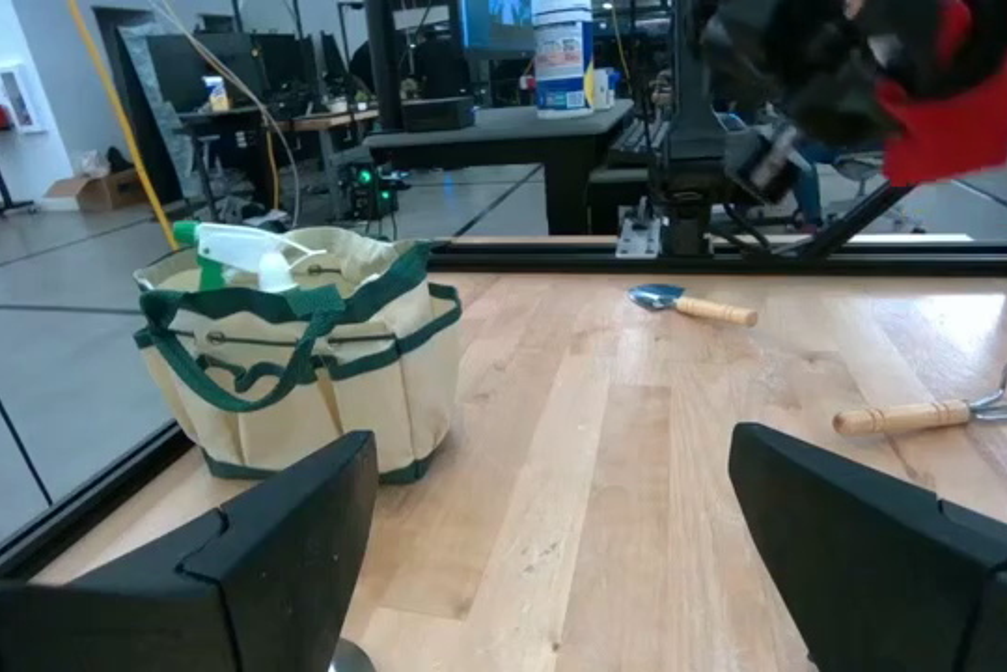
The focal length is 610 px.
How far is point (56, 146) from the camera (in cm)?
518.5
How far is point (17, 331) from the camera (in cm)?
325.9
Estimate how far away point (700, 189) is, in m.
0.707
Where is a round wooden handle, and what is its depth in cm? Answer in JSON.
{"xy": [922, 417], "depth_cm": 39.4}
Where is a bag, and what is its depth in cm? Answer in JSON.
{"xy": [288, 370], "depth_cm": 31.4}
